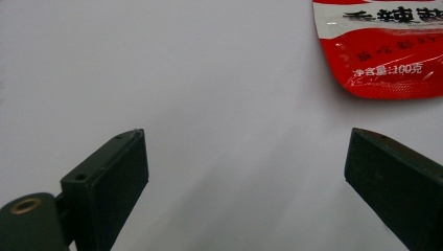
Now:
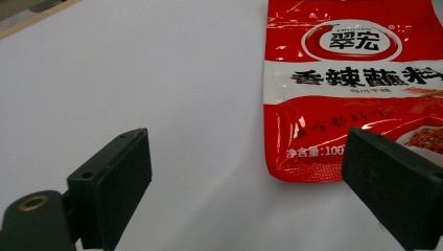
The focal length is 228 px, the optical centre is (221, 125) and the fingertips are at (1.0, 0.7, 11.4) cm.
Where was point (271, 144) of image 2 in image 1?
[336, 67]
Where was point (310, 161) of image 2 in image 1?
[379, 79]
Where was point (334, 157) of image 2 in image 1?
[402, 75]
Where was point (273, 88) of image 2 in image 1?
[326, 26]
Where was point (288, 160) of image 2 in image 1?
[357, 78]
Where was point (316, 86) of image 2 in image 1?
[369, 22]
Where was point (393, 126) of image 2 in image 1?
out of view
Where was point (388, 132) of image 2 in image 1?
out of view
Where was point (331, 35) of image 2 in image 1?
out of view
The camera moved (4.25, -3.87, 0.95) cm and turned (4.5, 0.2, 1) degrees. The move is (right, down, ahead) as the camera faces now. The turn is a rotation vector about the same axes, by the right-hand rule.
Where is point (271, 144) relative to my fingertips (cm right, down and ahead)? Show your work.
Same point in image 1: (336, 67)
Lens distortion: small
With the camera's turn undone = (336, 67) rotated by (-4.5, -0.2, -1) degrees = (332, 84)
Parallax in x = 332 - 271 = 61 px
Pixels from centre = 332 - 221 = 111 px
Depth = (focal length × move right - pixels from centre × move ahead) / parallax = (228 × 4.25 - 111 × 0.95) / 61 = (969 - 105.45) / 61 = 863.55 / 61 = 14.2 cm
Right of the camera = (x - centre x) × depth / focal length = (271 - 221) × 14.2 / 228 = 3.1 cm
Down from the camera = (y - centre y) × depth / focal length = (144 - 125) × 14.2 / 228 = 1.2 cm
From the fingertips = (right, down, depth) - fingertips = (3.1, 1.2, 14.2) - (1.0, 0.7, 11.4) = (2.1, 0.5, 2.8) cm
Between the fingers? no
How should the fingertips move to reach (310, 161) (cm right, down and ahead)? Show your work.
Same point in image 1: (379, 79)
Lens distortion: small
With the camera's turn undone = (379, 79) rotated by (-4.5, -0.2, -1) degrees = (375, 95)
Parallax in y = 95 - 161 = -66 px
Pixels from centre = 95 - 125 = -30 px
Depth = (focal length × move down - pixels from centre × move ahead) / parallax = (228 × (-3.87) - (-30) × 0.95) / (-66) = (-882.36 - (-28.5)) / (-66) = -853.86 / (-66) = 12.9 cm
Right of the camera = (x - centre x) × depth / focal length = (310 - 221) × 12.9 / 228 = 5.0 cm
Down from the camera = (y - centre y) × depth / focal length = (161 - 125) × 12.9 / 228 = 2.0 cm
From the fingertips = (right, down, depth) - fingertips = (5.0, 2.0, 12.9) - (1.0, 0.7, 11.4) = (4.0, 1.3, 1.5) cm
Between the fingers? maybe
